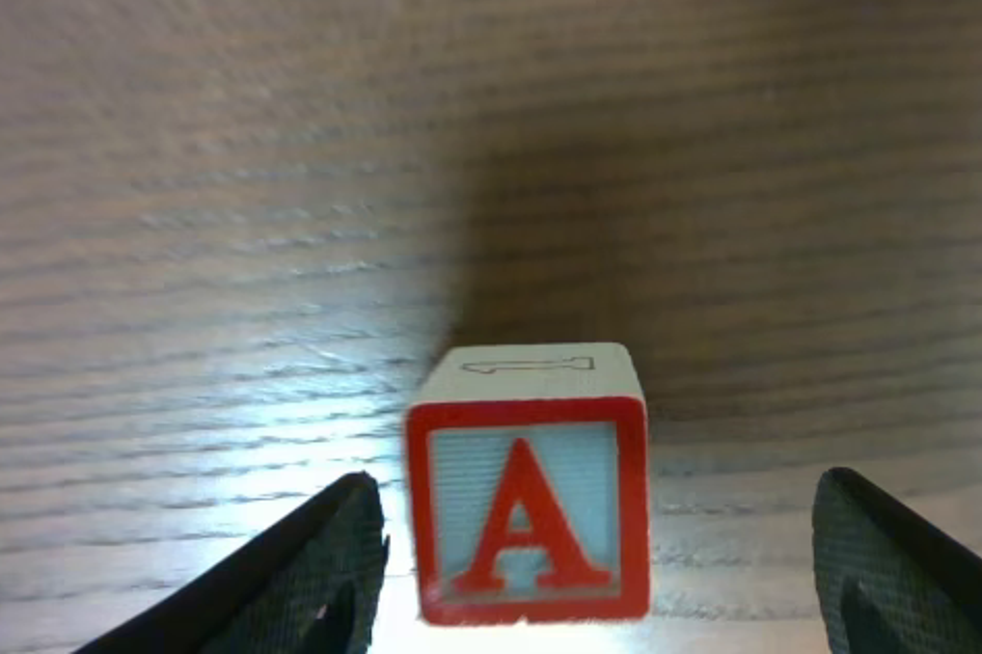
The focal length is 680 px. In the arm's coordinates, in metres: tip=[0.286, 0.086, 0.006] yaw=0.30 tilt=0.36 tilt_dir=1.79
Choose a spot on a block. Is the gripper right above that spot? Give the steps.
Block: at (528, 412)
Where the gripper would land: (588, 524)
Offset right in the image ~ -0.008 m
Offset up in the image ~ 0.019 m
Image right, in the arm's axes = (cos(yaw), sin(yaw)) = (cos(0.30), sin(0.30)) = (0.955, 0.296)
Image up, in the arm's axes = (-sin(yaw), cos(yaw)) = (-0.296, 0.955)
Move = offset right * image right + offset up * image up = -0.008 * (0.955, 0.296) + 0.019 * (-0.296, 0.955) = (-0.013, 0.016) m
Target = tip + move = (0.286, 0.086) + (-0.013, 0.016) = (0.273, 0.102) m
Distance to move = sqrt((-0.013)**2 + 0.016**2) = 0.021 m
Lined up (within 0.02 m)? 0.021 >= 0.02, so no
